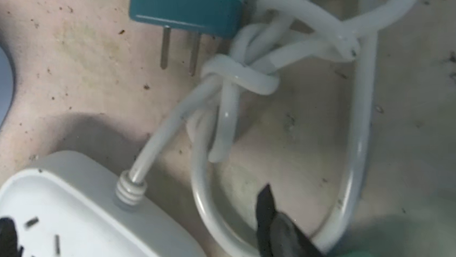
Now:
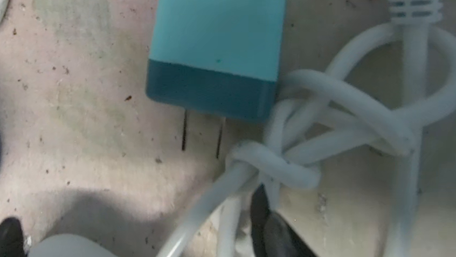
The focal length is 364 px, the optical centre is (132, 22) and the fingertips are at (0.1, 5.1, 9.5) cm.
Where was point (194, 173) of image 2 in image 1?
[176, 97]
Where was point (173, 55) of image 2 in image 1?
out of view
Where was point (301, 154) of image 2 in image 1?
[262, 65]
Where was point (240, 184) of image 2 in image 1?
[209, 93]
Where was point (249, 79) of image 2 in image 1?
out of view
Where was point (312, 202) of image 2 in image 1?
[281, 122]
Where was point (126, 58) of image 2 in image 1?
out of view
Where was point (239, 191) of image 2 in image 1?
[209, 100]
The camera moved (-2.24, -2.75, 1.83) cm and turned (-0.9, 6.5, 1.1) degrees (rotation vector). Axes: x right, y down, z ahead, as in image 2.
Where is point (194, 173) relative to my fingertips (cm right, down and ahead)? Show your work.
Match in image 1: (176, 97)
Lens distortion: small
With the camera's turn undone = (176, 97) rotated by (0.9, -6.5, -1.1) degrees = (136, 90)
Shift in y = 90 - 173 = -83 px
Pixels from centre = 90 - 22 = 68 px
Depth = (focal length * move down - pixels from centre * move ahead) / shift = (364 * (-2.75) - 68 * 1.83) / (-83) = (-1001 - 124.44) / (-83) = -1125.44 / (-83) = 13.6 cm
Right of the camera ~ 2.3 cm
Down from the camera ~ 5.2 cm
Offset = (right, down, depth) - fingertips = (2.3, 5.2, 13.6) - (0.1, 5.1, 9.5) = (2.2, 0.1, 4.1) cm
Would closing now pinch that exact spot? no
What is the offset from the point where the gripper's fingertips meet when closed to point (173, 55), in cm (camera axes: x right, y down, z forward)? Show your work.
Match in image 1: out of view, so can't triangulate
Depth by eye ~ 11.9 cm
Right of the camera = (x - centre x) * depth / focal length = (173 - 132) * 11.9 / 364 = 1.3 cm
Down from the camera = (y - centre y) * depth / focal length = (55 - 22) * 11.9 / 364 = 1.1 cm
Offset = (right, down, depth) - fingertips = (1.3, 1.1, 11.9) - (0.1, 5.1, 9.5) = (1.2, -4.0, 2.4) cm
Would closing now pinch that exact spot? no
